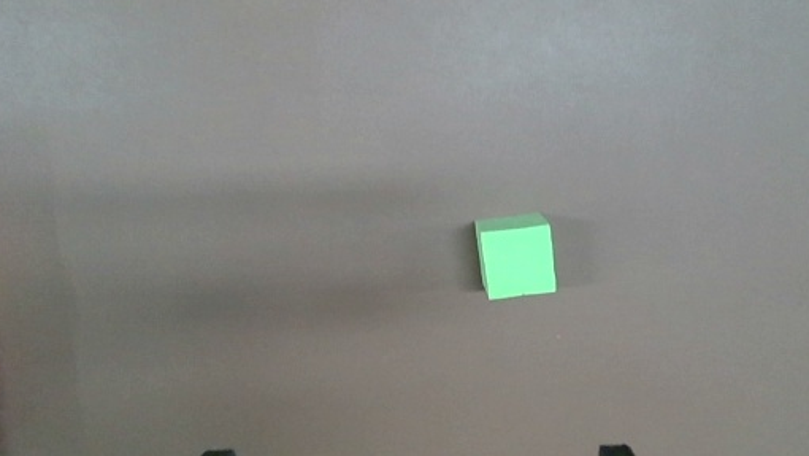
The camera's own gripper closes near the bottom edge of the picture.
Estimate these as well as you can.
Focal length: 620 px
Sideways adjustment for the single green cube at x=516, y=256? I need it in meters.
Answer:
Right by 0.061 meters.
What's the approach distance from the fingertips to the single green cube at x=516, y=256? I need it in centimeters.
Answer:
35.9 centimeters.
